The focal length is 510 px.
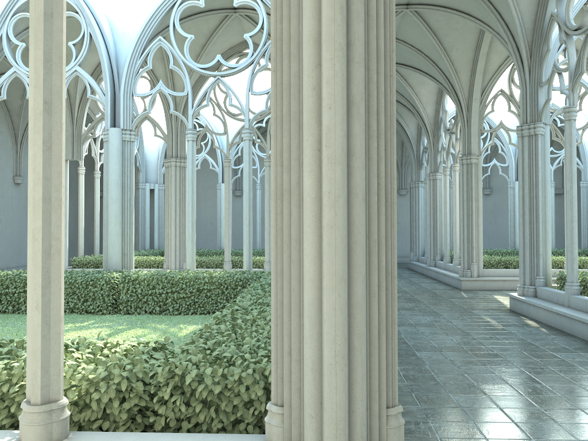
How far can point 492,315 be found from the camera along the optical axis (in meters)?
10.6

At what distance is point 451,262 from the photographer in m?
19.1

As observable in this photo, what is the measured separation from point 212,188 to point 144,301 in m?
18.9

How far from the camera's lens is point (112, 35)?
1220cm

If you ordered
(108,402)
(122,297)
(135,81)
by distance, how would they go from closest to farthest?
(108,402), (122,297), (135,81)

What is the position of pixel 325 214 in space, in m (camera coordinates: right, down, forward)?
(0.16, -0.03, 2.58)

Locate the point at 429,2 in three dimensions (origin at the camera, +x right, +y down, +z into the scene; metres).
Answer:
(3.45, -5.56, 12.95)

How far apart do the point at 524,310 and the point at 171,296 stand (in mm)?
7306

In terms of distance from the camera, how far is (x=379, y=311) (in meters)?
2.76

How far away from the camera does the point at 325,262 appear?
2.57 meters

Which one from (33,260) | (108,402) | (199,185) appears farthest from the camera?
(199,185)

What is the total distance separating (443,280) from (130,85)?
11888 mm

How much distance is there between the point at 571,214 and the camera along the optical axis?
9.38m

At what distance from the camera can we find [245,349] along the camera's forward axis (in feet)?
11.7

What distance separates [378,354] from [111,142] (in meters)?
9.94

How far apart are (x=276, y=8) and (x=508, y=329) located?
8.05 metres

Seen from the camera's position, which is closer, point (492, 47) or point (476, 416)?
point (476, 416)

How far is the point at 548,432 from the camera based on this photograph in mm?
4469

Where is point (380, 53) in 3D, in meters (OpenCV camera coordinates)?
(0.48, -0.92, 2.79)

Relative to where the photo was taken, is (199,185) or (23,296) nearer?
(23,296)

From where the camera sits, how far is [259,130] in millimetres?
27509

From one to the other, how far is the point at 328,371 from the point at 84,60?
36.9ft
